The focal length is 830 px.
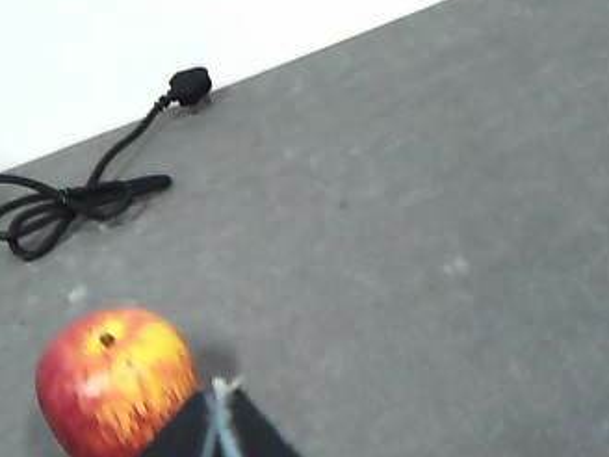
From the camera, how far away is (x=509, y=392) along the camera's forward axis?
36.5 cm

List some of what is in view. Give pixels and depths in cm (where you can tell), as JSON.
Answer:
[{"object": "cord", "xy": [67, 199]}, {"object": "apple", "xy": [110, 387], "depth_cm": 35.8}]

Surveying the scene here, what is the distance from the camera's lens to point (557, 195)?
471mm

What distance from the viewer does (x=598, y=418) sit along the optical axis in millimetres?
341

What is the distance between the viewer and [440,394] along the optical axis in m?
0.376

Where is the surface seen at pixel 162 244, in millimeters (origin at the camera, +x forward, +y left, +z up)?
(566, 97, -11)

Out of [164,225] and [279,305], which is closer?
[279,305]

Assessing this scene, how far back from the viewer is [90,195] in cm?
62.1

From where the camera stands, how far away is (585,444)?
33.3 cm

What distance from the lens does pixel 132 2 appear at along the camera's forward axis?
28.39 inches

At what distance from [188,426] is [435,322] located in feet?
1.037

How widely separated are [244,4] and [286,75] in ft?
0.235

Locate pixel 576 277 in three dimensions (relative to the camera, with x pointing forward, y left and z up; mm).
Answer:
(413, -128, -24)

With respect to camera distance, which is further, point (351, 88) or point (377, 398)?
point (351, 88)

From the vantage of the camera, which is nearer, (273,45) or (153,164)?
(153,164)

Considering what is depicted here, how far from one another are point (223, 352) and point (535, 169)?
20.8cm

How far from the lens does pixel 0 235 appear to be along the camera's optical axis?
609 millimetres

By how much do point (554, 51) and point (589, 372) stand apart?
0.320 metres
